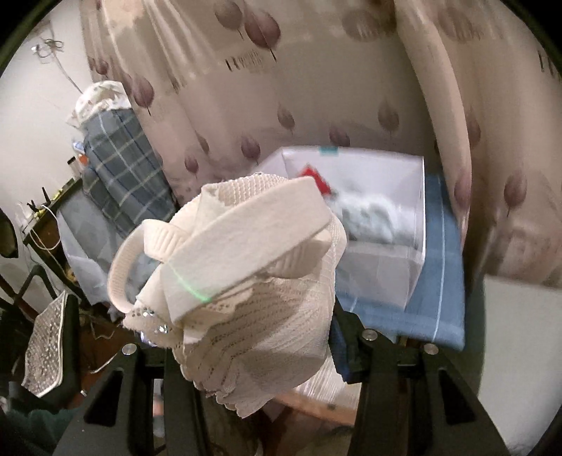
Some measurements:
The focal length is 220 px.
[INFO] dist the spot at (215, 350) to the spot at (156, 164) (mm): 1128
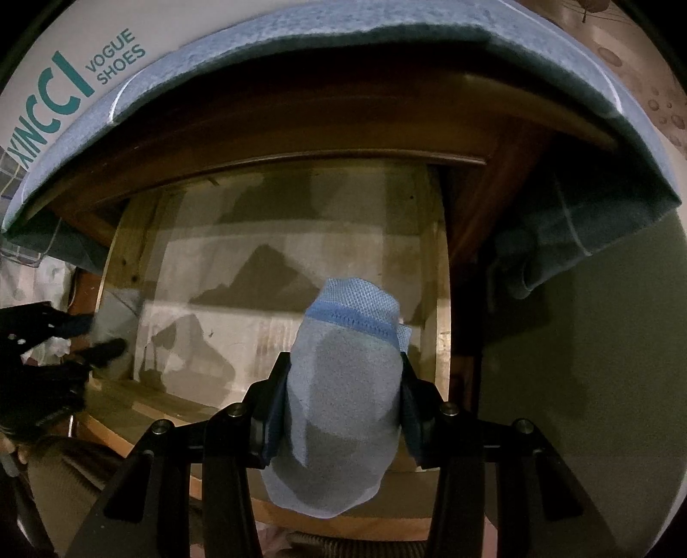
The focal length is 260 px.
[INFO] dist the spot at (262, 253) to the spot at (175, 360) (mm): 159
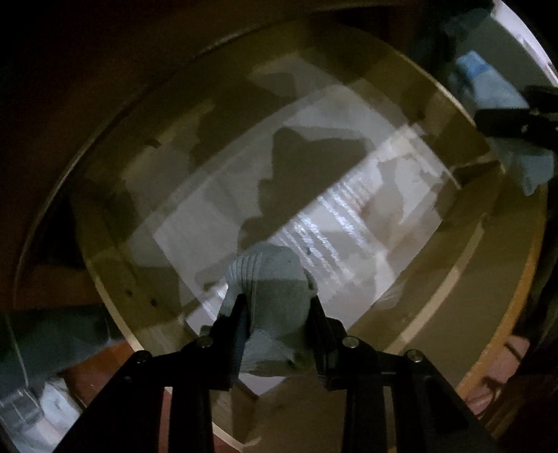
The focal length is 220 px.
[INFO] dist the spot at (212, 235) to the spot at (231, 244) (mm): 15
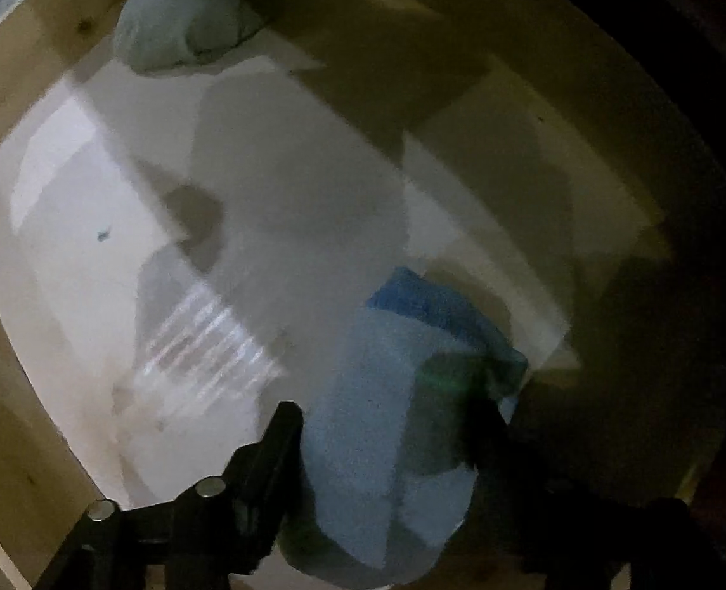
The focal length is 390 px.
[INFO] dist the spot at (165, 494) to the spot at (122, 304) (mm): 82
